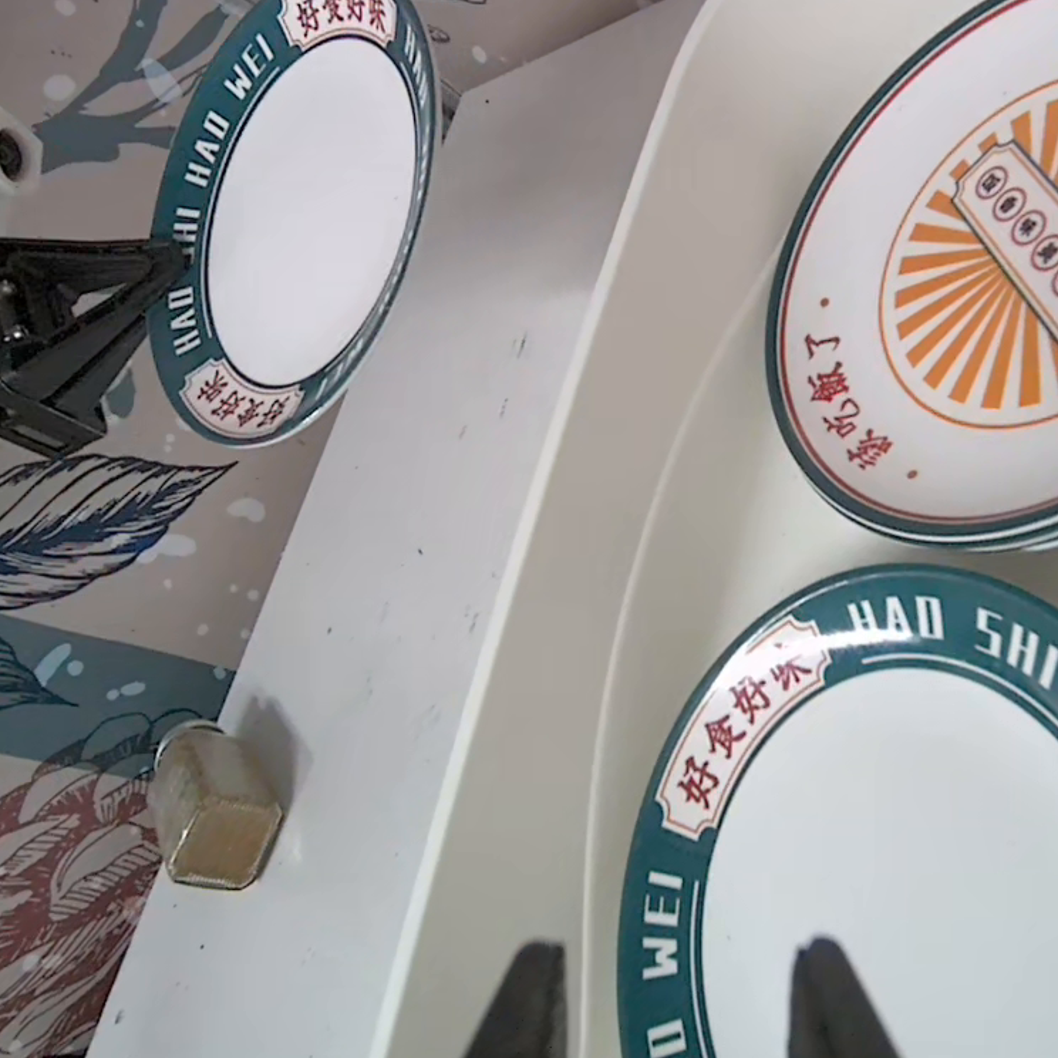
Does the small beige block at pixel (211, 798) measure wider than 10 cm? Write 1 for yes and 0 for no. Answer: 0
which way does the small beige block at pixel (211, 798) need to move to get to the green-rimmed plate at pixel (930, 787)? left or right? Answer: right
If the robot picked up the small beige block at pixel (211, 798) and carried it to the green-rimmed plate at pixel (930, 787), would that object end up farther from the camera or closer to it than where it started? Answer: closer
